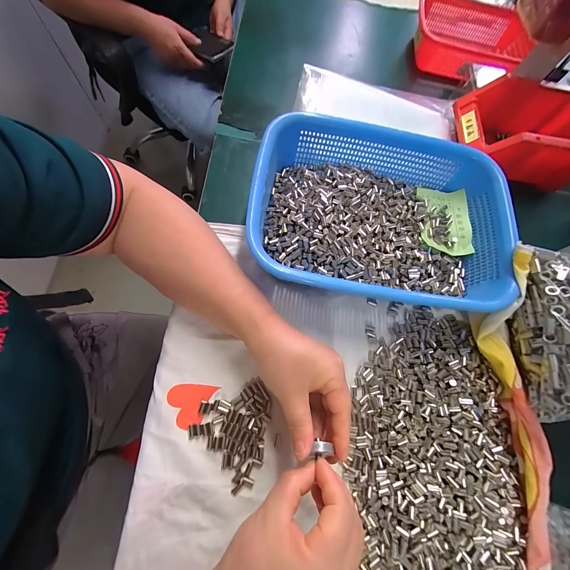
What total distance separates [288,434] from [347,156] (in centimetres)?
33.4

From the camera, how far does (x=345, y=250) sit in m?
0.29

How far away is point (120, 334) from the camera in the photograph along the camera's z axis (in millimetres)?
404

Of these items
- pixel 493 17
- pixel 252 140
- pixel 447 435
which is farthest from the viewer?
pixel 493 17

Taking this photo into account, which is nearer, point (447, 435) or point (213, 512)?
point (213, 512)

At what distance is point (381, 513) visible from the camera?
9.75 inches

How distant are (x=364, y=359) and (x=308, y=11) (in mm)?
668

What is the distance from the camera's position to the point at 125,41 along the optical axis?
641mm

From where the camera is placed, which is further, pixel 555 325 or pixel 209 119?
pixel 209 119

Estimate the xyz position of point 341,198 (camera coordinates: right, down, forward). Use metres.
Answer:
(0.066, -0.102, 0.313)

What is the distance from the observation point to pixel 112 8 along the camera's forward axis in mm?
600

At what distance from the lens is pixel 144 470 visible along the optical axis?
0.792 ft

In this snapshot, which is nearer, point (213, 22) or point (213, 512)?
point (213, 512)

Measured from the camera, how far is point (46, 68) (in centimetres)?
95.1

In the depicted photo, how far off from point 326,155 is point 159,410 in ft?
1.14

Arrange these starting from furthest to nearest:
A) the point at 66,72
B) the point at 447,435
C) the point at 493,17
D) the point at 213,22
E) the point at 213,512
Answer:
the point at 66,72
the point at 213,22
the point at 493,17
the point at 447,435
the point at 213,512

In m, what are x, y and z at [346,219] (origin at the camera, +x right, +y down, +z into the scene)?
(0.072, -0.077, 0.310)

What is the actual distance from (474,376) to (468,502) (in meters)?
0.12

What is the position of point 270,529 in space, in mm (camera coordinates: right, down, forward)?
(-10, 162, 177)

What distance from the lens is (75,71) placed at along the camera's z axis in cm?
92.4

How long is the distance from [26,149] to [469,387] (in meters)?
0.43

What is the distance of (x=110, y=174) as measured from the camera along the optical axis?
0.779 ft

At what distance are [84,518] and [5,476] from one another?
215 mm
